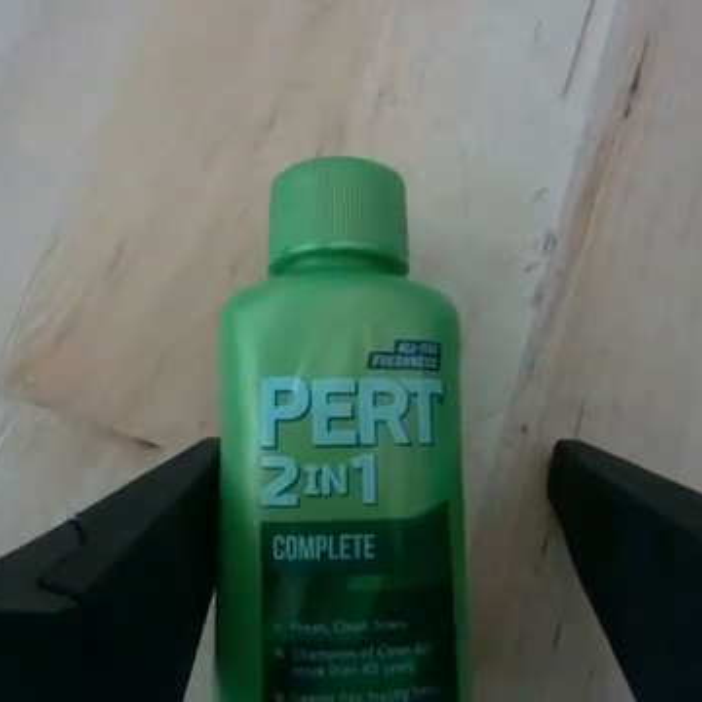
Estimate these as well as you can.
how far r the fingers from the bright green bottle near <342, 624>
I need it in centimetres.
3.7 centimetres in a straight line.
